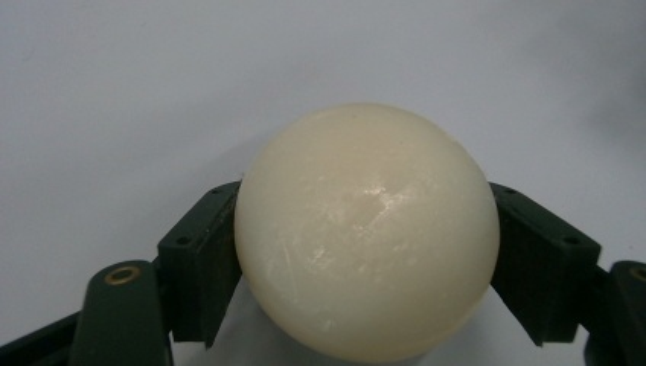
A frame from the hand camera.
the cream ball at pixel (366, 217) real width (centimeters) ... 6.0
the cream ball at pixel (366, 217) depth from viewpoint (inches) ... 2.7
